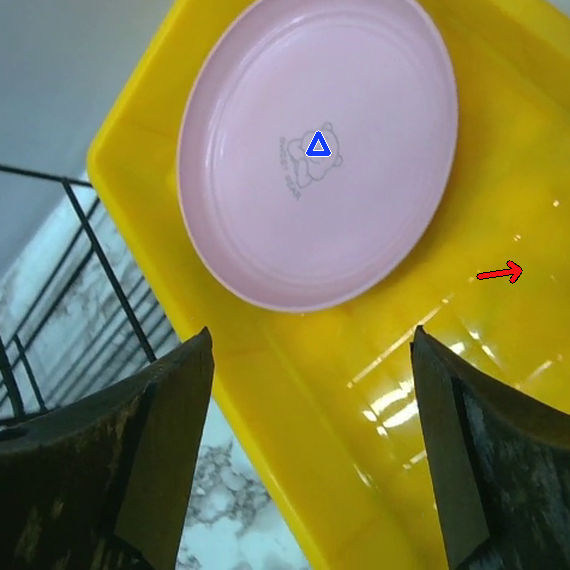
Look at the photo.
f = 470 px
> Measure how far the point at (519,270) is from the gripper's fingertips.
~5.6 inches
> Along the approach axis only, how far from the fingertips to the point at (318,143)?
~7.2 inches
